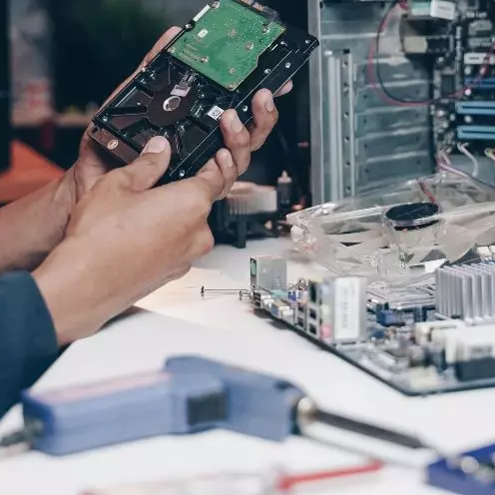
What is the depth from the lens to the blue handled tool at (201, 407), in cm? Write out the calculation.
Edge pixels: (31, 447), (422, 440)
Real size parallel to the image plane ≈ 22.8 cm
Apparent size = √((422 − 31)² + (447 − 440)²) = 391 px
Focal length ≈ 1170 px
Distance from the camera = focal length × real size / apparent size = 1170 × 22.8 / 391 = 68.2 cm
